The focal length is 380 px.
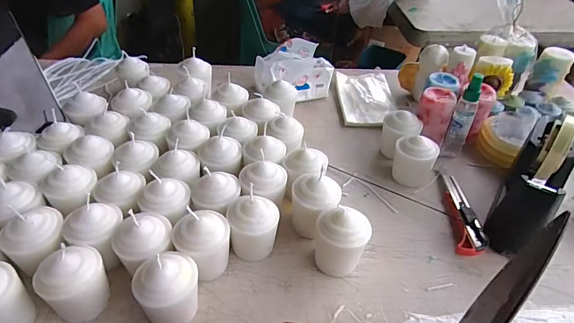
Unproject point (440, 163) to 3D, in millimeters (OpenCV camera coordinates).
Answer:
(239, 3, 592)

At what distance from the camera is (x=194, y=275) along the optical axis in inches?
14.05

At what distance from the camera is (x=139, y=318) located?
37.9 centimetres

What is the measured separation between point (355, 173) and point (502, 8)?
0.416m

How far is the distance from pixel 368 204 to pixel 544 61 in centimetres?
42.5

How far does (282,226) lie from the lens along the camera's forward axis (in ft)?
1.559

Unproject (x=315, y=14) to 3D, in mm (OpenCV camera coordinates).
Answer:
(109, -573, 1481)

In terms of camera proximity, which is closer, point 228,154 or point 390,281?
point 390,281

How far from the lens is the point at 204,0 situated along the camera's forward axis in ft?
6.919

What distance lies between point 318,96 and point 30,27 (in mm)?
1007

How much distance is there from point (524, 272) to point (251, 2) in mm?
1435

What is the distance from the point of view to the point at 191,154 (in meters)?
0.489

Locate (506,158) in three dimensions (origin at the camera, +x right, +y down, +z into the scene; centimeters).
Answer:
(33.2, -0.4, 57.6)

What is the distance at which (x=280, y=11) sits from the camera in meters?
1.489

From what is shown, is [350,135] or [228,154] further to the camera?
[350,135]

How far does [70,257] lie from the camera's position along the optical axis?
13.55 inches

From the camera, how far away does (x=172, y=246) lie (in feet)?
1.269

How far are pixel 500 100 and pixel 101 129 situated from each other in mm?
640

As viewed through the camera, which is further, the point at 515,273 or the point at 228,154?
the point at 228,154

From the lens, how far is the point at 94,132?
522mm

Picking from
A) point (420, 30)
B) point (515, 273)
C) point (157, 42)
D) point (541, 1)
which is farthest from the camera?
point (157, 42)

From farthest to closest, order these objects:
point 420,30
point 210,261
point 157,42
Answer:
point 157,42, point 420,30, point 210,261

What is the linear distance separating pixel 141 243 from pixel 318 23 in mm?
1315
